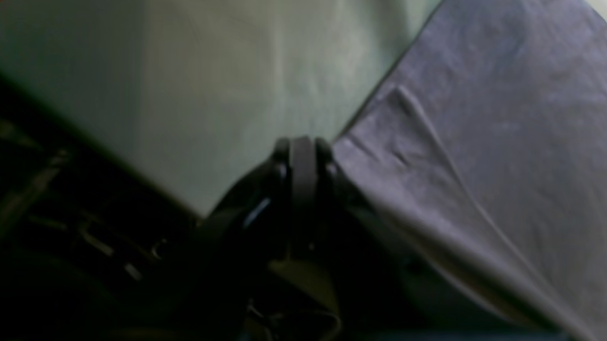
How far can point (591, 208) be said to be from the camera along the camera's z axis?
8.78 inches

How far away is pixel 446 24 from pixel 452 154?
105 millimetres

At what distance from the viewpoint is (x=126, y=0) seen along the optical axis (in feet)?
0.578

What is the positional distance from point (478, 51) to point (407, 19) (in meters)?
0.058

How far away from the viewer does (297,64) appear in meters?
0.193

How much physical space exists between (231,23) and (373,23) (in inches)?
3.98

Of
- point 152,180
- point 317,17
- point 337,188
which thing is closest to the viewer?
point 337,188

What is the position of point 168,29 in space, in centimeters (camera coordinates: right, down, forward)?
(-8.5, -8.8, 17.9)

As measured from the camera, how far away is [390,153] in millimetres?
185

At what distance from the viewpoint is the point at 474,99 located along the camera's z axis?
0.690 ft

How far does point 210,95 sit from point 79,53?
0.078 metres

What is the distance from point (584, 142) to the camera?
232 mm

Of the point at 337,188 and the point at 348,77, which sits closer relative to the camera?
the point at 337,188

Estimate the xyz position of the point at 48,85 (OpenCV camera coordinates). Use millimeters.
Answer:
(-144, -48, 157)

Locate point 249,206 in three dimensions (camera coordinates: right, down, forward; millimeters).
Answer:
(-15, 10, 81)

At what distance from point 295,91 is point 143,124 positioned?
95 millimetres

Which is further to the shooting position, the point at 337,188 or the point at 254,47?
the point at 254,47

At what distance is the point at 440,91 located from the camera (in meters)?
0.205

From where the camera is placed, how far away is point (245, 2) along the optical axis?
0.634 ft

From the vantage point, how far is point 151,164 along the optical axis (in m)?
0.162

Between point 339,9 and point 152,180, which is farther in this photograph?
point 339,9

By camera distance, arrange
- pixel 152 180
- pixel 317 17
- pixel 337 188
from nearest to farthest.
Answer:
pixel 337 188
pixel 152 180
pixel 317 17

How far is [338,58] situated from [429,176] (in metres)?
0.100
